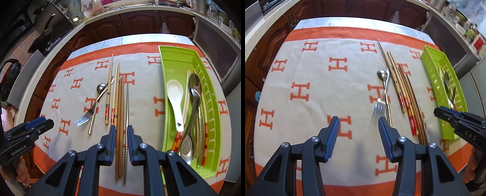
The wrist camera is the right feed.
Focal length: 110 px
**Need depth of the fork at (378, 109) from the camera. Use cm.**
22cm

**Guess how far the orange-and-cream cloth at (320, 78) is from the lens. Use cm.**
22cm

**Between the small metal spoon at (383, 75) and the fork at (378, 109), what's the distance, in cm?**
8cm

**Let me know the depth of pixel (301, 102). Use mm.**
192mm

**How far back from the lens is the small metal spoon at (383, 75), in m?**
0.25m

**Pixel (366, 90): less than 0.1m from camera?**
No

